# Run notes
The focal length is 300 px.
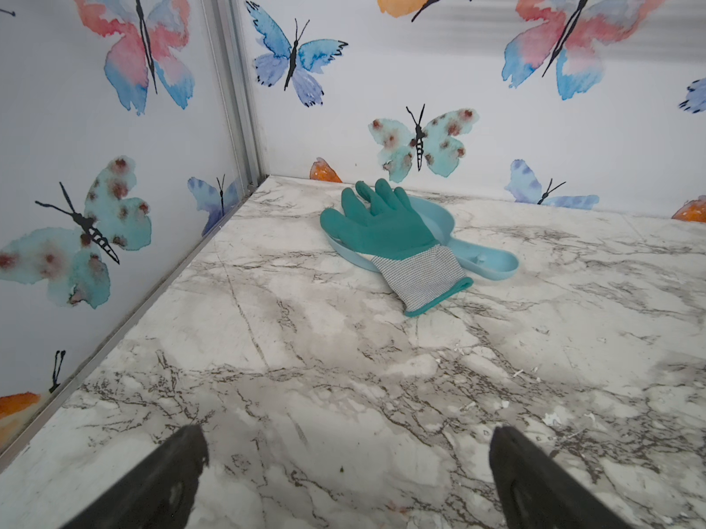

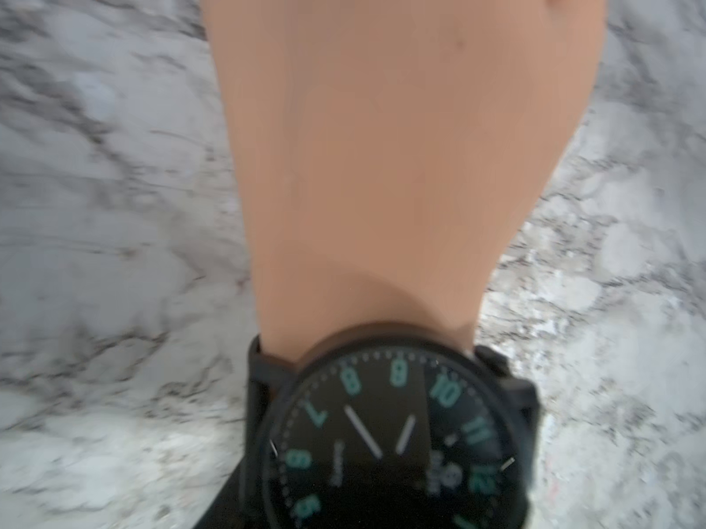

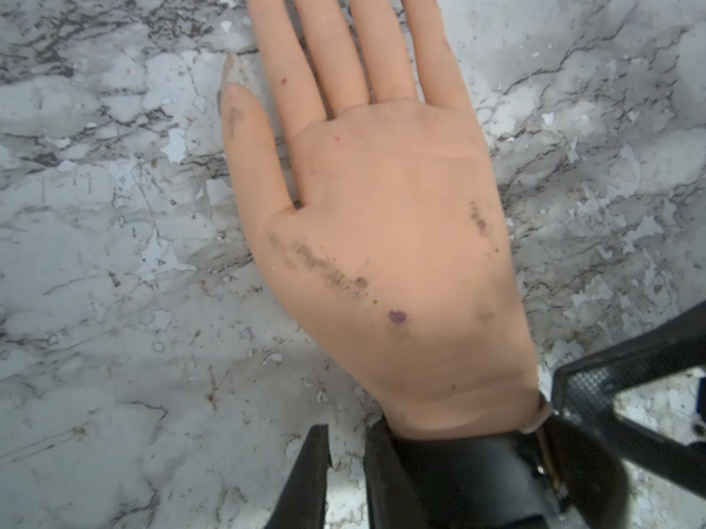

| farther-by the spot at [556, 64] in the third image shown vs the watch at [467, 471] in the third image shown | 7 centimeters |
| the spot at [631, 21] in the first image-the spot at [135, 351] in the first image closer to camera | The spot at [135, 351] in the first image |
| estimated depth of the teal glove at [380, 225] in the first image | 33 centimeters |
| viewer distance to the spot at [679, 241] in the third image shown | 16 centimeters |
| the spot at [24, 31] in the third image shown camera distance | 11 centimeters |
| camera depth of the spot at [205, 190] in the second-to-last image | 13 centimeters |
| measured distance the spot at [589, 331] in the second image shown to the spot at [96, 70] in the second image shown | 34 centimeters |
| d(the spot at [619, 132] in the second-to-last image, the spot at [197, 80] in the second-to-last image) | 32 centimeters |
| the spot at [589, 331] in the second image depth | 25 centimeters |
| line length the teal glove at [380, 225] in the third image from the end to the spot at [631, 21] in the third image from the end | 34 centimeters |
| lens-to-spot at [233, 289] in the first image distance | 29 centimeters |
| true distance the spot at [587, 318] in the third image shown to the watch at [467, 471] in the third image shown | 10 centimeters |
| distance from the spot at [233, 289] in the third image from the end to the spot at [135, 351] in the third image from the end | 9 centimeters |
